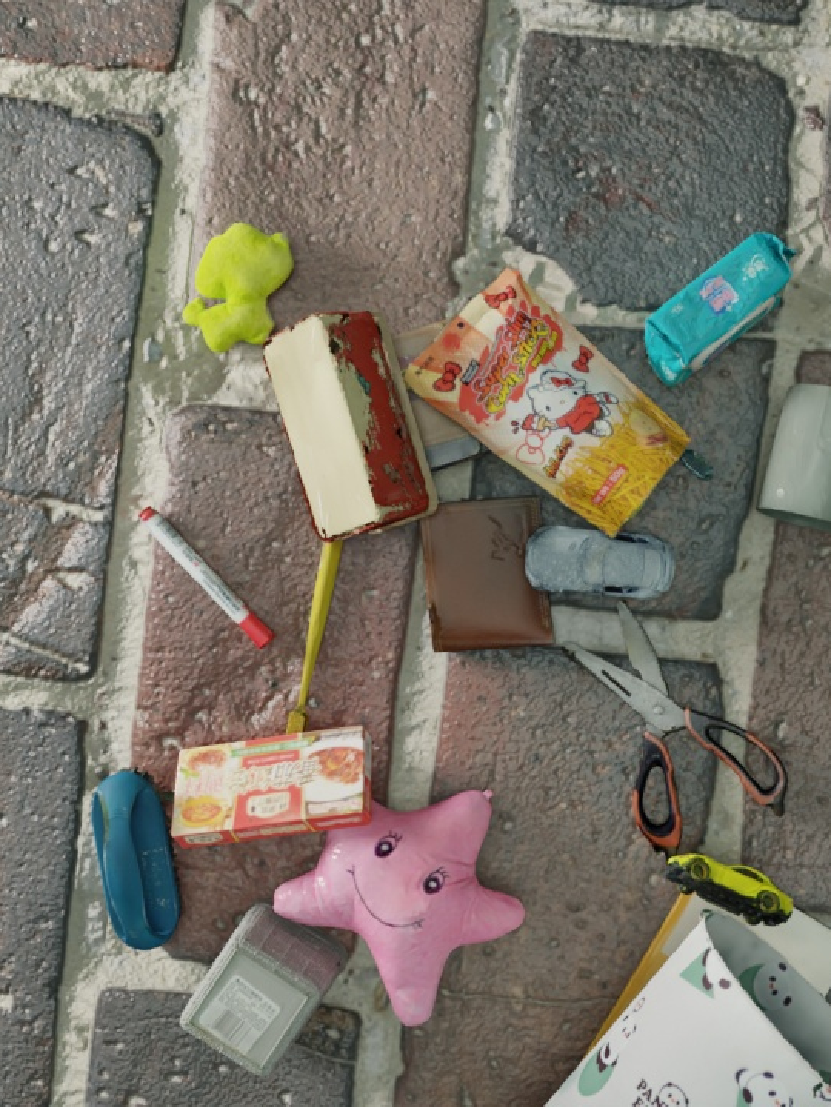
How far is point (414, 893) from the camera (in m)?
1.067
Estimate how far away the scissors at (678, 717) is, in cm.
114.3
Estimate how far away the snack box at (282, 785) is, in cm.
109.9
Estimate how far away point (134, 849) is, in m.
1.063
